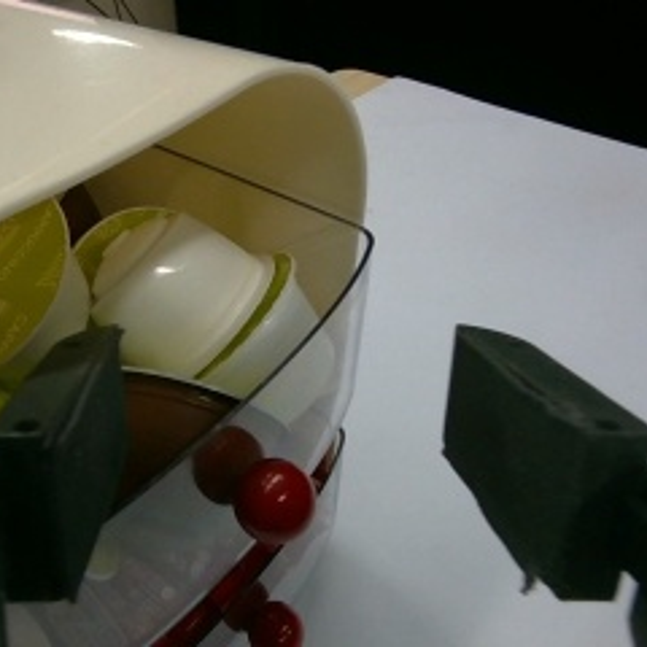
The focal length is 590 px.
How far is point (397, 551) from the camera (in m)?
0.251
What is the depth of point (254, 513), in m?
0.116
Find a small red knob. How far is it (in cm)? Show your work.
Pixel: (273, 618)
Edge pixels: (249, 624), (300, 624)
Apparent size = 300 - 249 = 51 px
Actual size: about 1.5 cm
Distance from the camera = focal length * actual size / apparent size = 590 * 1.5 / 51 = 17.4 cm
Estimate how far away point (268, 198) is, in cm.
15.9
